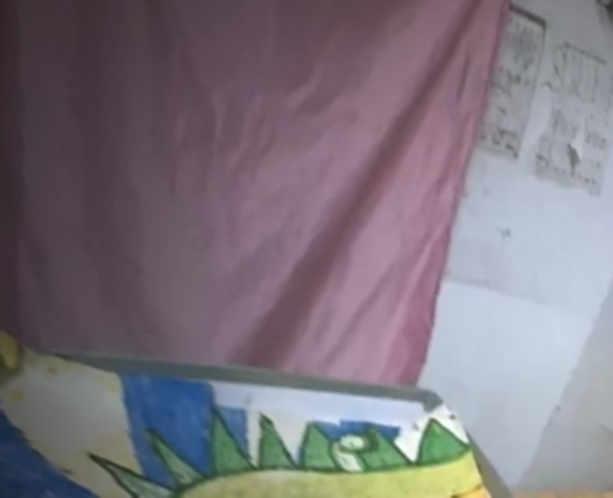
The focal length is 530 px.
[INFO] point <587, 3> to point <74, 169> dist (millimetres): 980
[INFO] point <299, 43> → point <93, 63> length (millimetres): 287
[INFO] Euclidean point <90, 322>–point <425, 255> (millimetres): 546
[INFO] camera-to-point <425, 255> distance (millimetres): 843
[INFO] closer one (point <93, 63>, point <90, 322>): point <93, 63>
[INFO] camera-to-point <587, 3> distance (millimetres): 860
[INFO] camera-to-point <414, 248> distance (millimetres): 842
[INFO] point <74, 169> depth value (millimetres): 722
